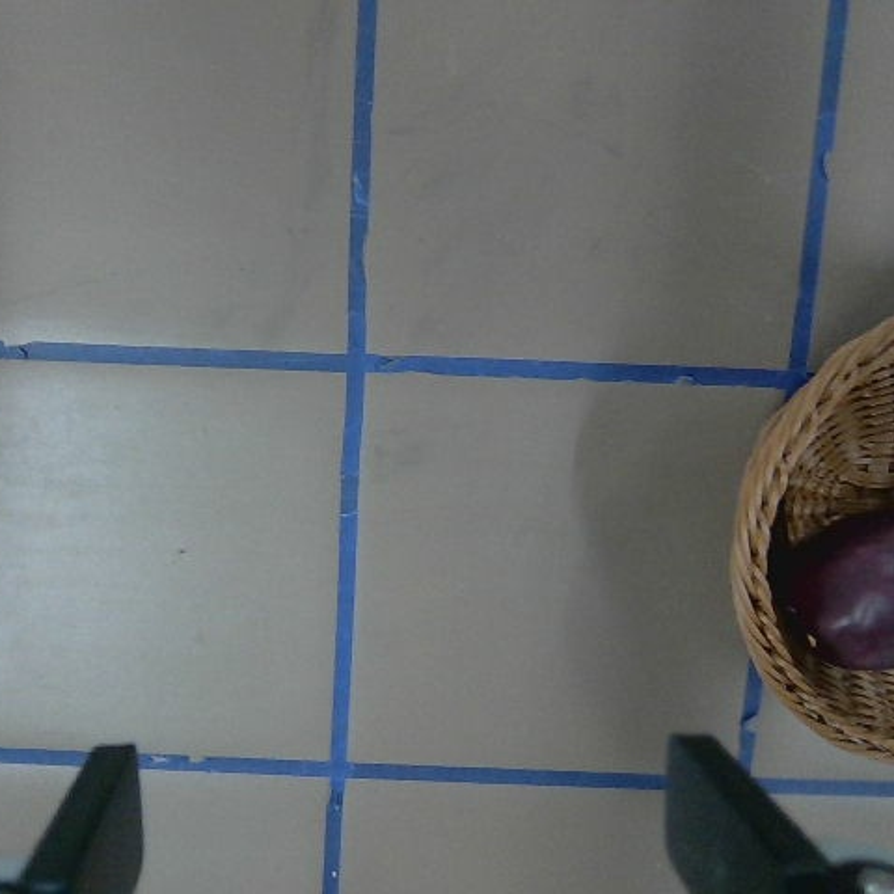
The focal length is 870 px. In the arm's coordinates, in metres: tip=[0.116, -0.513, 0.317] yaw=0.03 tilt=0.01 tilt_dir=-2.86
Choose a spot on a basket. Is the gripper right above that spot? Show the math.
Basket: at (840, 451)
Going straight down, the gripper lands at: (364, 486)
Error right in the image ~ 0.251 m
Error up in the image ~ 0.015 m
Image right, in the arm's axes = (cos(yaw), sin(yaw)) = (cos(0.03), sin(0.03)) = (1.000, 0.030)
Image up, in the arm's axes = (-sin(yaw), cos(yaw)) = (-0.030, 1.000)
Move = error right * image right + error up * image up = 0.251 * (1.000, 0.030) + 0.015 * (-0.030, 1.000) = (0.251, 0.023) m
Target = tip + move = (0.116, -0.513) + (0.251, 0.023) = (0.367, -0.490) m
Distance to move = sqrt(0.251**2 + 0.023**2) = 0.252 m
Lined up (within 0.02 m)? 0.252 >= 0.02, so no
